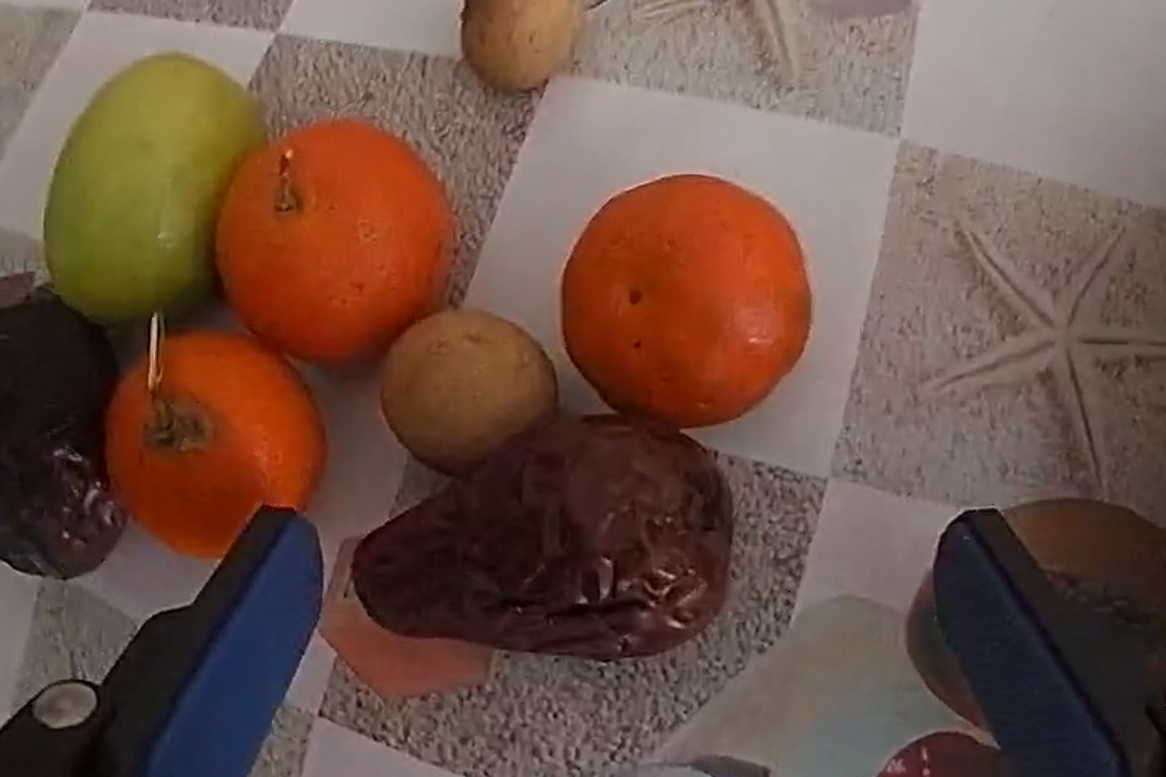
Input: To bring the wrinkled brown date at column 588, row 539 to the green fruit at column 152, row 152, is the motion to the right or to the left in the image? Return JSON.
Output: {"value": "left"}
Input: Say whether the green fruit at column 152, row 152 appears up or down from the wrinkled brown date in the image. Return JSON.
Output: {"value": "up"}
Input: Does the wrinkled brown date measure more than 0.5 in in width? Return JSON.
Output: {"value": true}
